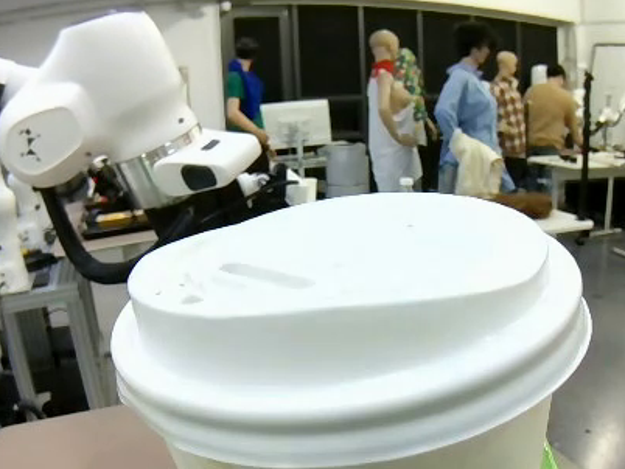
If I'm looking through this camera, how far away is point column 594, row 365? roughly 8.8ft
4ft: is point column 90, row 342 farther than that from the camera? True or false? true
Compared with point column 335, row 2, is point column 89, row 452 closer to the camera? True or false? true
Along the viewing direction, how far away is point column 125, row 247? roughly 6.3ft
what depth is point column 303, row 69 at roughly 21.3ft
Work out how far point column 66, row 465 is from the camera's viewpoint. roughly 2.3ft
